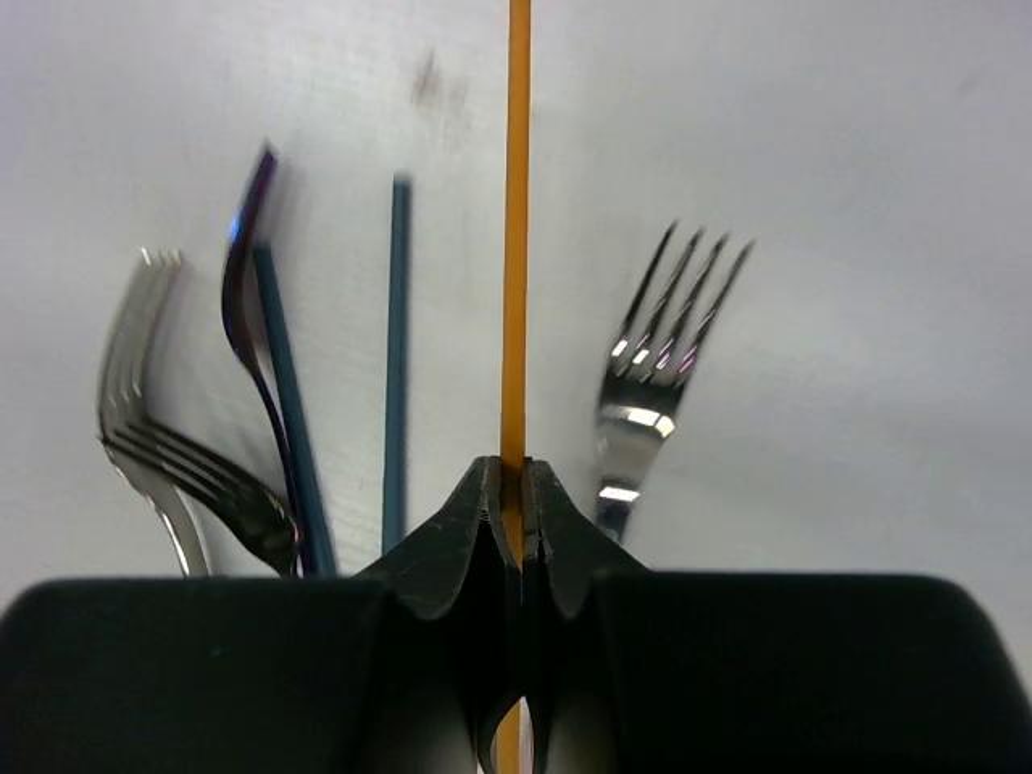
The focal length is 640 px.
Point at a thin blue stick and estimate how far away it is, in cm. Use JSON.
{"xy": [316, 547], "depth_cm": 19.7}
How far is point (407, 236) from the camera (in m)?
0.183
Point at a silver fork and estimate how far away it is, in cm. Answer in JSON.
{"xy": [647, 378], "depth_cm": 18.7}
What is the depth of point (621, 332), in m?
0.185
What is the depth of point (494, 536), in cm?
9.6
